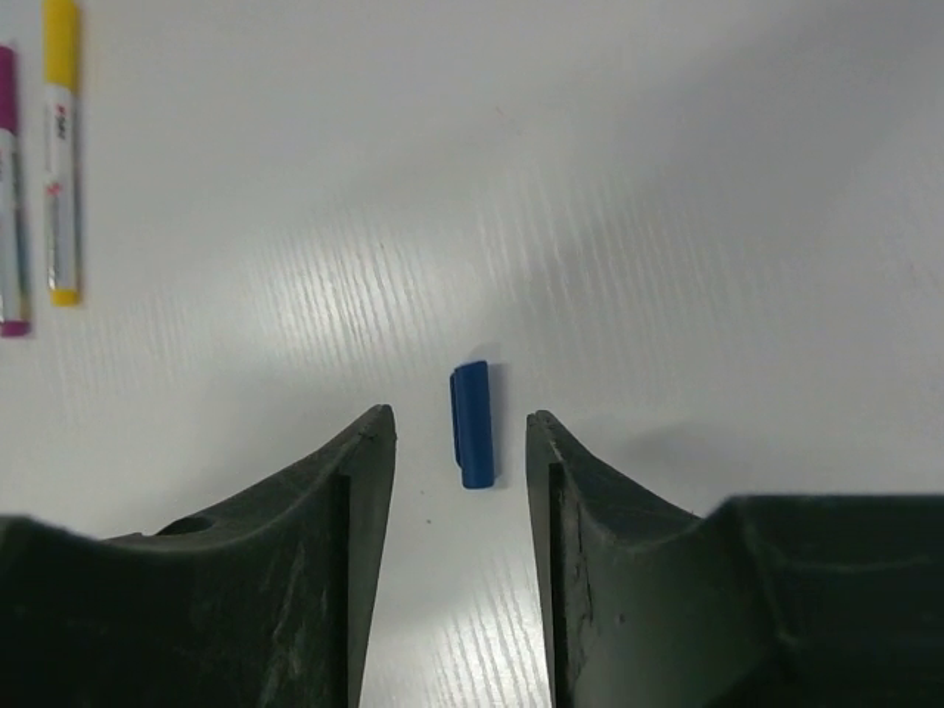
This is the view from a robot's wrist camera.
How wide is the blue cap at (469, 379) where the fingers would close on it? Answer in cm. Answer: 1.2 cm
Can you tell me which is farther away, the yellow cap at (61, 36) or the blue cap at (469, 379)? Answer: the yellow cap
Please, the length of the blue cap at (469, 379)? Answer in cm. Answer: 4.1 cm
Measure the yellow cap at (61, 36) to the blue cap at (469, 379), straight line. Answer in cm. Answer: 25.1 cm
